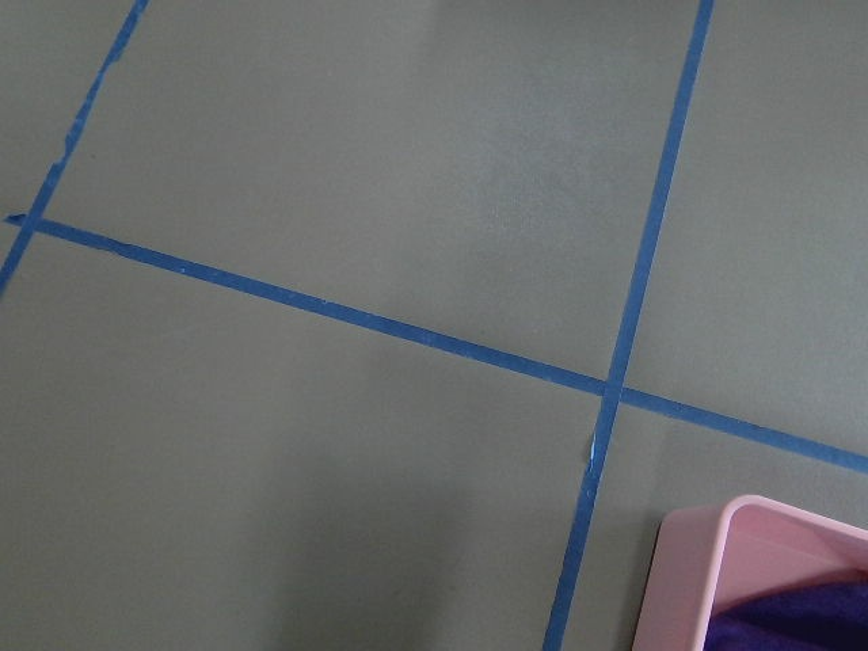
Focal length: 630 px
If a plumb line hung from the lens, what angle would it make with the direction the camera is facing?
~14 deg

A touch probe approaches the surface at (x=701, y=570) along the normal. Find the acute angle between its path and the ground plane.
~4 deg

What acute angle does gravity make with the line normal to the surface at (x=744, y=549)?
~4 deg

